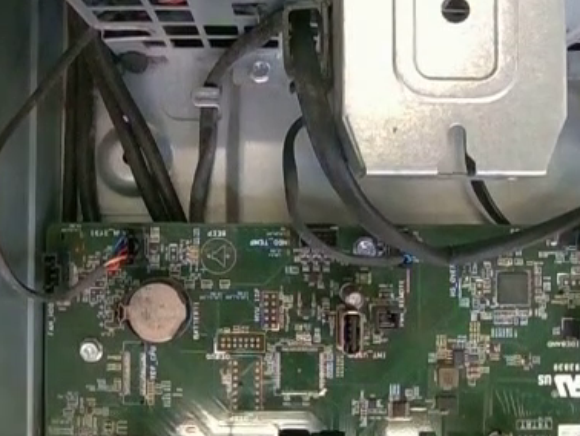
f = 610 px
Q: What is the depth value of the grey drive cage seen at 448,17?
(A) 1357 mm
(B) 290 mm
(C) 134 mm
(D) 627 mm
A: (C) 134 mm
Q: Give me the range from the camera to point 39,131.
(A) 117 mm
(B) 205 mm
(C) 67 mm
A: (B) 205 mm
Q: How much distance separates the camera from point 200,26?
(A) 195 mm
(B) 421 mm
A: (A) 195 mm
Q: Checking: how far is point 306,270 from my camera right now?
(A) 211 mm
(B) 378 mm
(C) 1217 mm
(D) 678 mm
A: (A) 211 mm
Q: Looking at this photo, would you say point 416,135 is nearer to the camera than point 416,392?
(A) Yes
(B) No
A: (A) Yes
